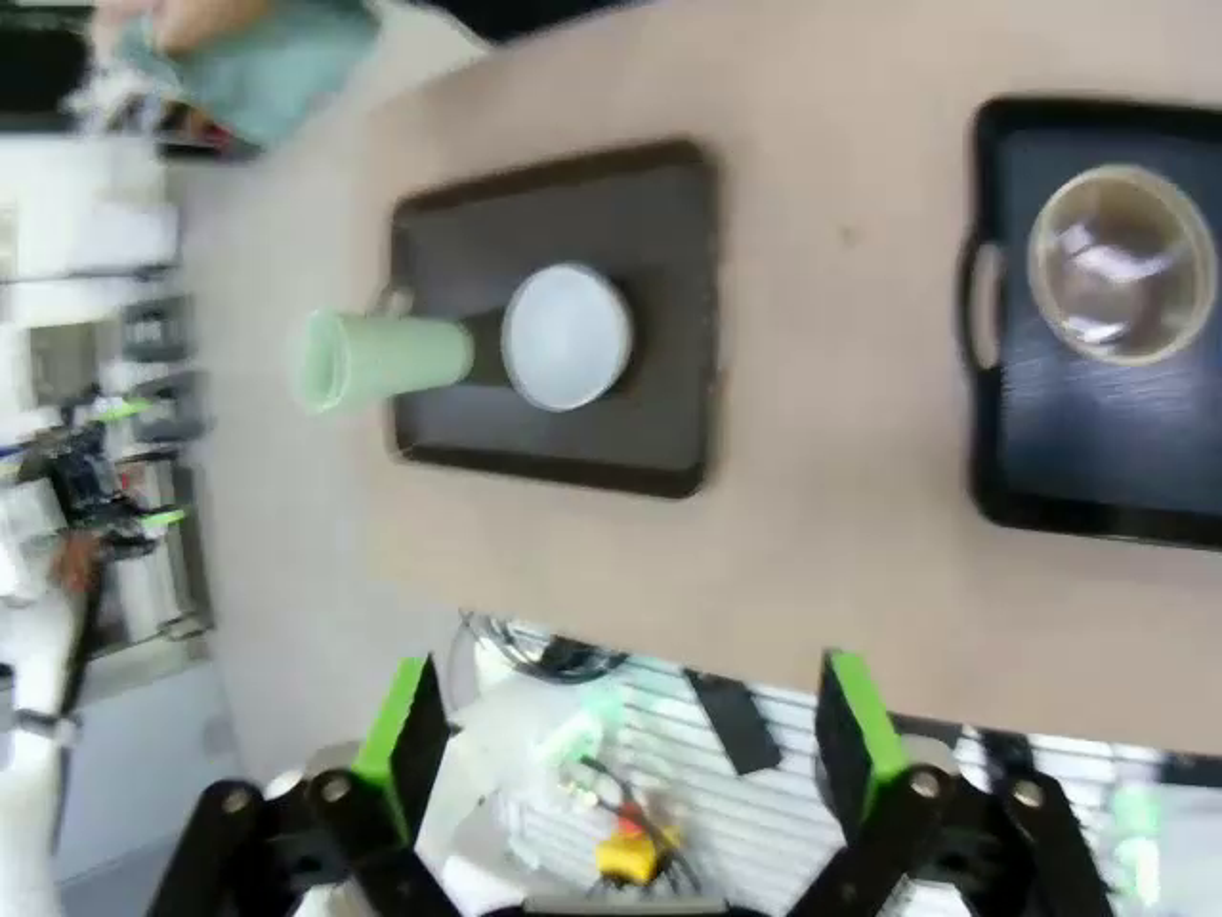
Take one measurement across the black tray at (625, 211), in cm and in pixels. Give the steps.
Physical size ≈ 28.8 cm
Edges: (554, 163), (554, 480)
Size in pixels = 480 − 163 = 317 px
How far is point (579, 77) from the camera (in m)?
0.569
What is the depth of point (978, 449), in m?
0.419
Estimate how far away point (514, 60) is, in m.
0.608
